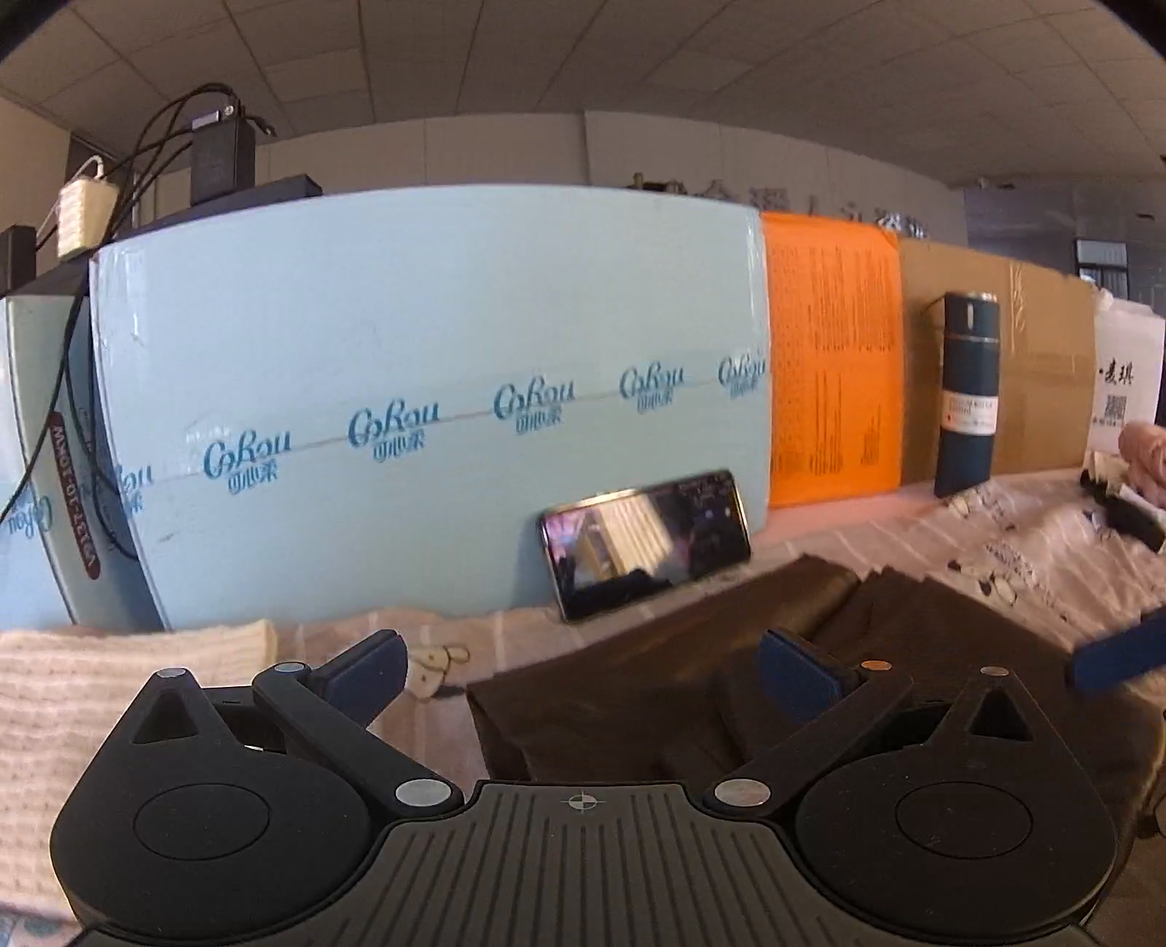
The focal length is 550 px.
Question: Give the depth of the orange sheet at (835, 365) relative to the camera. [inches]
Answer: 18.7 in

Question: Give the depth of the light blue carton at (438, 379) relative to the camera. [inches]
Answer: 11.5 in

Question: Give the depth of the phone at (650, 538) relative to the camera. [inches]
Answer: 14.2 in

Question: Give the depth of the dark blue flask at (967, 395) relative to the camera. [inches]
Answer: 17.2 in

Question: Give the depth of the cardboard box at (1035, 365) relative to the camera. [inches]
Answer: 19.8 in

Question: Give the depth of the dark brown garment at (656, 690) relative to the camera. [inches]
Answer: 8.8 in

